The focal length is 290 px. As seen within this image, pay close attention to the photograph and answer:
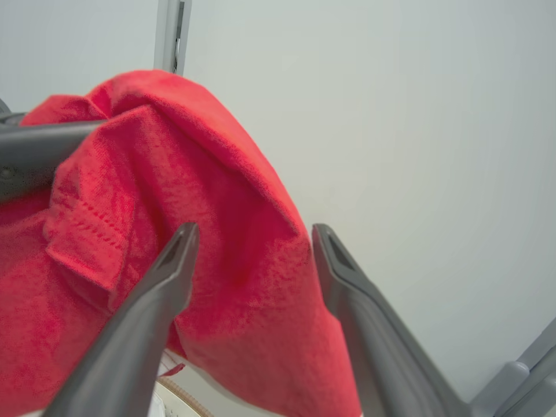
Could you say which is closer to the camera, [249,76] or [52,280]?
[52,280]

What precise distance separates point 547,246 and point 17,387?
71.0 cm

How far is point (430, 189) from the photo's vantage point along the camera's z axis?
0.58m

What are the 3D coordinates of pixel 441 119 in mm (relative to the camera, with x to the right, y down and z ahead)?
(290, -159, 538)

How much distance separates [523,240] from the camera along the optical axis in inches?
21.17

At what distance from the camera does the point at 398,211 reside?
2.006ft

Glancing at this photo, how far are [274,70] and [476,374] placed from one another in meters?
0.78

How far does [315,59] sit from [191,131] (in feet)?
1.88

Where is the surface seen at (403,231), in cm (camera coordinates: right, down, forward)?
(25.6, 4.8, 61.6)

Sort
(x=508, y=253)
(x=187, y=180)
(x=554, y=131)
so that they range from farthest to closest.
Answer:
(x=508, y=253) → (x=554, y=131) → (x=187, y=180)

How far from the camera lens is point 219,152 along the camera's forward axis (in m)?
0.10

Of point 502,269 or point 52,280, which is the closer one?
point 52,280

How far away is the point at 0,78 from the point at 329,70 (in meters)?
0.58

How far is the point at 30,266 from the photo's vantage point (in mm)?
104

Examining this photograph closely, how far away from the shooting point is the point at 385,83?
556 mm

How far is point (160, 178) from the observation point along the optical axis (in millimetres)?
107

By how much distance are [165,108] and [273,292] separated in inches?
3.27

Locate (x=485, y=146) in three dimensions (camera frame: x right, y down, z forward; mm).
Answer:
(355, -106, 524)

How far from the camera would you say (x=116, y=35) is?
520 mm

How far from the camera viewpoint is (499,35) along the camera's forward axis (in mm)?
470

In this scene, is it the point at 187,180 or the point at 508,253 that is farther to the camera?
the point at 508,253

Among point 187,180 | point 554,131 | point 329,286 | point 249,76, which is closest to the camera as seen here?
point 329,286

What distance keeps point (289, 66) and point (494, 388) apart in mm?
787
